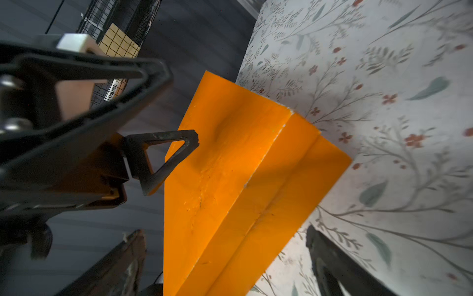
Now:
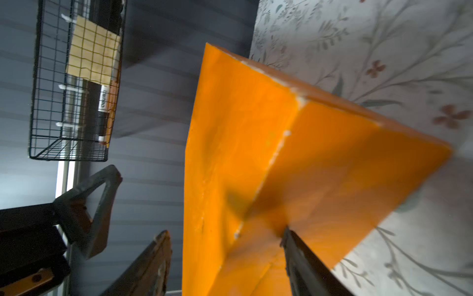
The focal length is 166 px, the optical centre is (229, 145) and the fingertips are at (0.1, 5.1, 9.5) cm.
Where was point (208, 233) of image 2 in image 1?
[210, 202]
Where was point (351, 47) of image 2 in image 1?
[303, 98]
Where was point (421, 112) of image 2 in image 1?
[334, 135]
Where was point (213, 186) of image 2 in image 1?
[215, 170]
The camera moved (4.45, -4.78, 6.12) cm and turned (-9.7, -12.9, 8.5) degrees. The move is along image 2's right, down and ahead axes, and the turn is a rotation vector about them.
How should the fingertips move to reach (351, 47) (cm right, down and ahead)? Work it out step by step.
In image 1: (303, 98)
Lens distortion: small
Corrected for the turn = (303, 98) rotated by (9.7, 12.9, -8.5) degrees = (350, 40)
Parallax in y = 40 - 47 = -7 px, too small to triangulate
Estimated depth: about 16.6 cm
Right of the camera: about 12.3 cm
Down from the camera: about -9.1 cm
Offset = (right, down, depth) - fingertips = (12.3, -9.1, 16.6) - (0.1, 5.1, 9.5) = (12.2, -14.2, 7.1) cm
Would closing now pinch that exact spot? no
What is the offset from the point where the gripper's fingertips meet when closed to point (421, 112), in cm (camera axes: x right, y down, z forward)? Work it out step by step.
In image 1: (334, 135)
Lens distortion: small
Corrected for the turn = (334, 135) rotated by (9.7, 12.9, -8.5) degrees = (396, 78)
Parallax in y = 78 - 112 = -34 px
Pixels from centre = 78 - 145 = -67 px
Depth = (focal length * move down - pixels from centre * move ahead) / parallax = (166 * (-4.78) - (-67) * 6.12) / (-34) = (-793.48 - (-410.04)) / (-34) = -383.44 / (-34) = 11.3 cm
Right of the camera: about 13.2 cm
Down from the camera: about -2.0 cm
Offset = (right, down, depth) - fingertips = (13.2, -2.0, 11.3) - (0.1, 5.1, 9.5) = (13.1, -7.1, 1.8) cm
Would closing now pinch that exact spot? no
